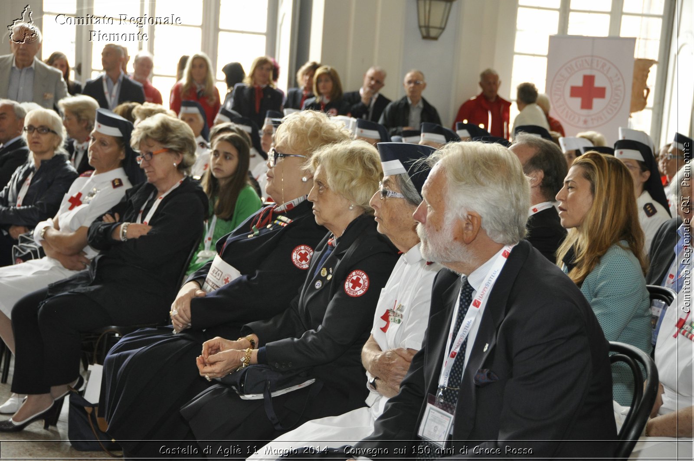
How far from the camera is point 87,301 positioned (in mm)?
3262

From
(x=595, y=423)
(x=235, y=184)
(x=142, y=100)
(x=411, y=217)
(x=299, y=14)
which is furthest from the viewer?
(x=299, y=14)

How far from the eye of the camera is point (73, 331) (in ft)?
10.6

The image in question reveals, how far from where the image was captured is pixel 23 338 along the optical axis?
3.33m

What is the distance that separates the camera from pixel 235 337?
2775 mm

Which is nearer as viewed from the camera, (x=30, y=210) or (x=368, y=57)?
(x=30, y=210)

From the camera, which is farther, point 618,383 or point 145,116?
point 145,116

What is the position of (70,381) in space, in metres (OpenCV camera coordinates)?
(-1.35, 0.74, 3.29)

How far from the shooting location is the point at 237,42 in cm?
658

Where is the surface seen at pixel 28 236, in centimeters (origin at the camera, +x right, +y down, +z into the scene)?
(-202, 4, 428)

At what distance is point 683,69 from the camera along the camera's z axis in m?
5.48

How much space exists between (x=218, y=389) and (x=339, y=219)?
0.74m

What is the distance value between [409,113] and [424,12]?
108cm

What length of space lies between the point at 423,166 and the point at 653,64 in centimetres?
586

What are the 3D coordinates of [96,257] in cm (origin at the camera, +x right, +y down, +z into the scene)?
(-130, 14, 349)

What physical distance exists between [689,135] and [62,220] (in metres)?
4.32

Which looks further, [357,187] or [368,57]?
[368,57]

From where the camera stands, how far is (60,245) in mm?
3820

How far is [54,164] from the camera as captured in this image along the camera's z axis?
4355mm

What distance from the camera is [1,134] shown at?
15.4ft

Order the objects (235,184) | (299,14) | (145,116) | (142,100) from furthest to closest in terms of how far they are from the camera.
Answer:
(299,14)
(142,100)
(145,116)
(235,184)

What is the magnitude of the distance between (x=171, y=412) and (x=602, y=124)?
6.05 m

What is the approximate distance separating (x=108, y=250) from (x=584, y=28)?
18.2 feet
